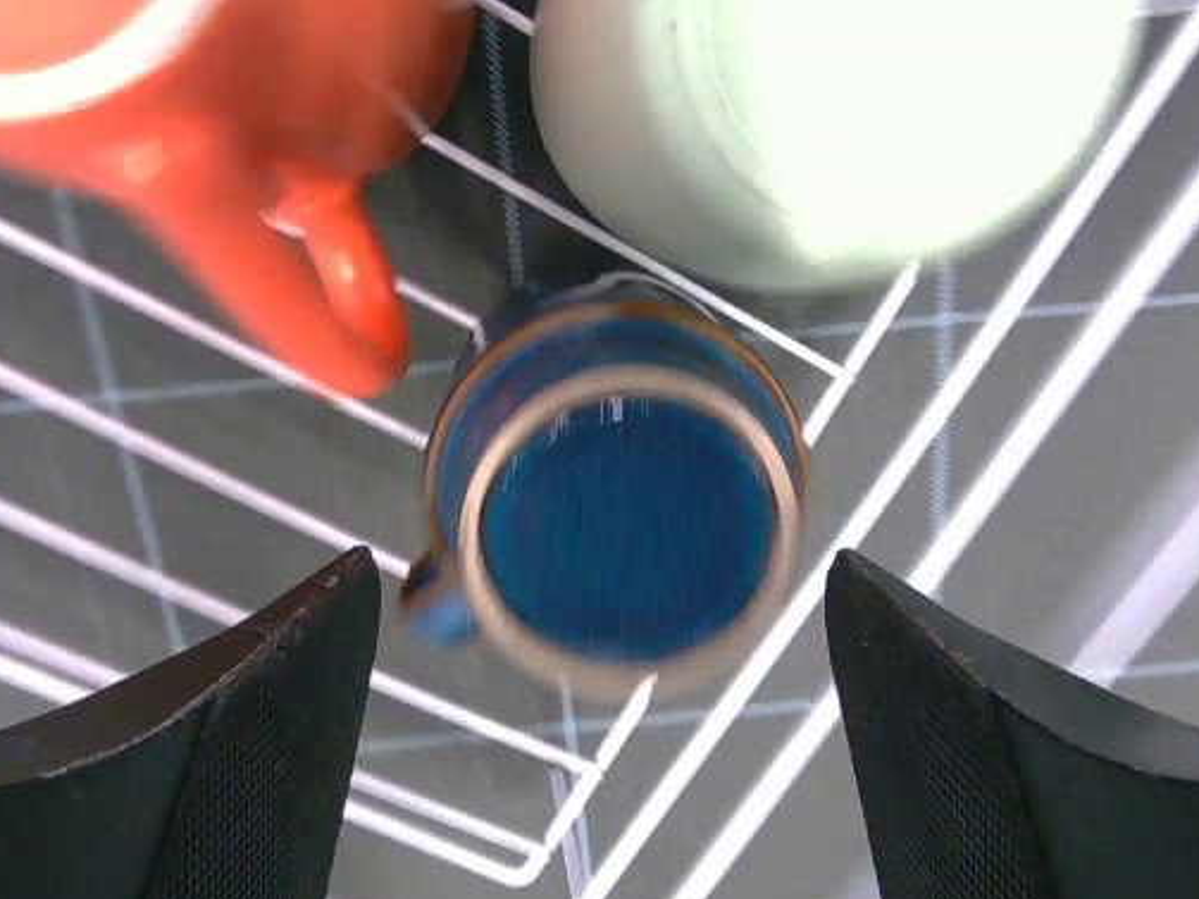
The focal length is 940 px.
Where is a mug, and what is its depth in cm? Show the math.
Location: (616, 456)
Opposite edges: (549, 680), (684, 300)
Apparent span = sqrt((684 - 549)**2 + (680 - 300)**2) = 403 px
Physical span ~ 6.1 cm
Depth = focal length * physical span / apparent span = 940 * 6.1 / 403 = 14.2 cm
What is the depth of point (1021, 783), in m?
0.081
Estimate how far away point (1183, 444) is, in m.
0.246
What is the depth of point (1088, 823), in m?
0.070
